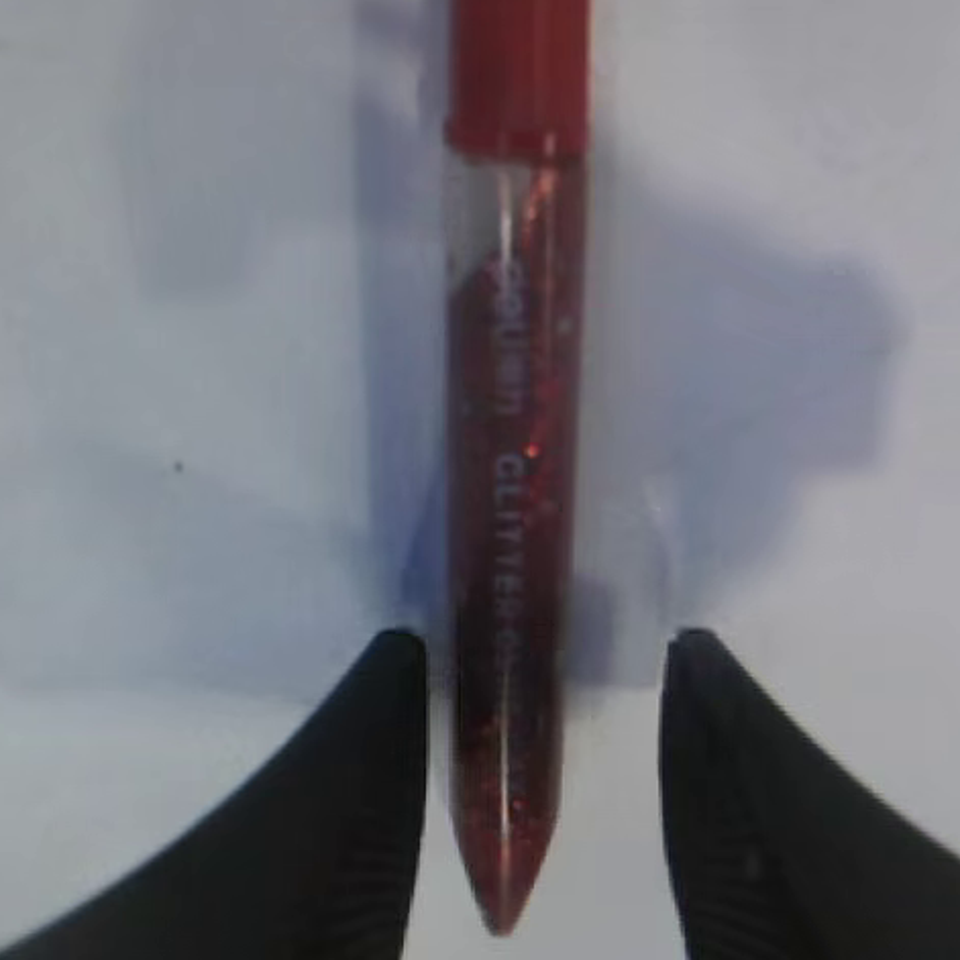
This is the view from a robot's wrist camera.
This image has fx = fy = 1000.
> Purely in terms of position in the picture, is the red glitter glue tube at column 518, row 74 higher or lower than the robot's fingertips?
higher
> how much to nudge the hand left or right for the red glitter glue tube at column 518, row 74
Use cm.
0.3 centimetres left
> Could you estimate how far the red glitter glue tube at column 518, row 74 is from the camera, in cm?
9.0 centimetres
